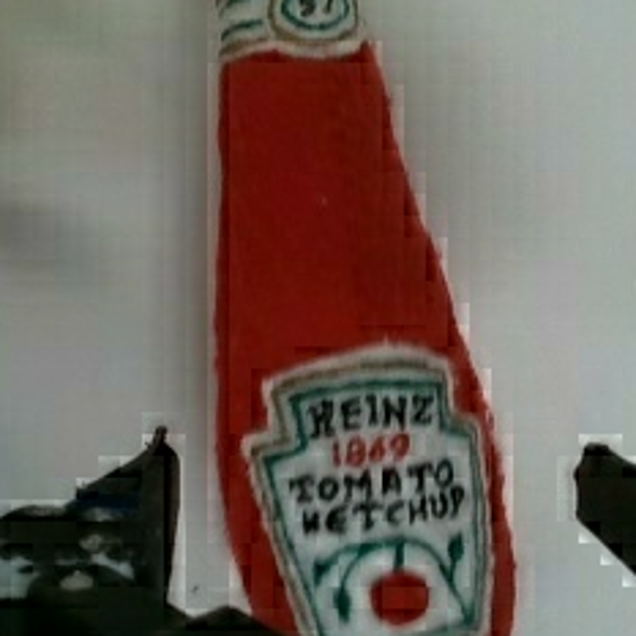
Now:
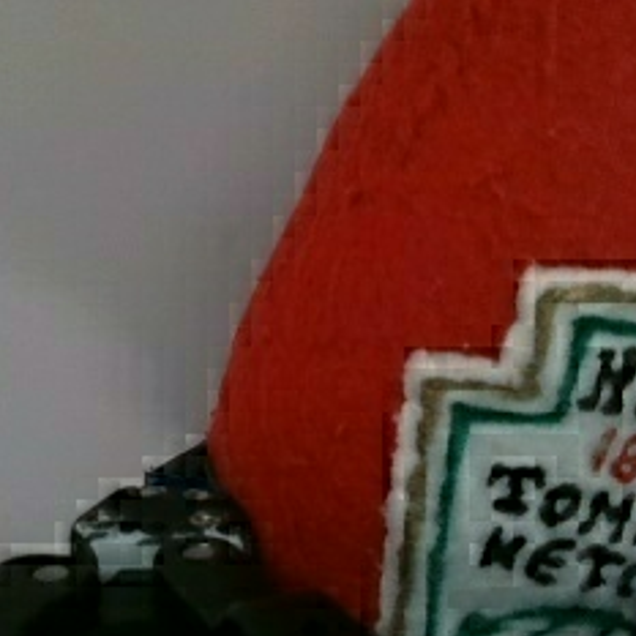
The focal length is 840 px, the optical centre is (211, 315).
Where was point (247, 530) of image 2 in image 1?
on the gripper
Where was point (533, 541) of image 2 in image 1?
moved
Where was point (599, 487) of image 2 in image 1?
moved
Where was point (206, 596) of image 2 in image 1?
on the gripper
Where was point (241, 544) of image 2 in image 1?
on the gripper
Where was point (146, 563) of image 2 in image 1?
on the gripper
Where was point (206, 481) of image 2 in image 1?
on the gripper
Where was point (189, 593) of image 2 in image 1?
on the gripper
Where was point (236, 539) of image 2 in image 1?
on the gripper
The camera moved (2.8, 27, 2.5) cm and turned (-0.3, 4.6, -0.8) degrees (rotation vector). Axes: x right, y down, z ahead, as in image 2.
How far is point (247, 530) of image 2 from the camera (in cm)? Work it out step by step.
In image 1: it moves with the camera, so can't triangulate
Estimated depth ≈ 11.8 cm
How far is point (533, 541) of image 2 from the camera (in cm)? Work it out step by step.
In image 1: it moved, so can't triangulate
Estimated depth ≈ 11.1 cm
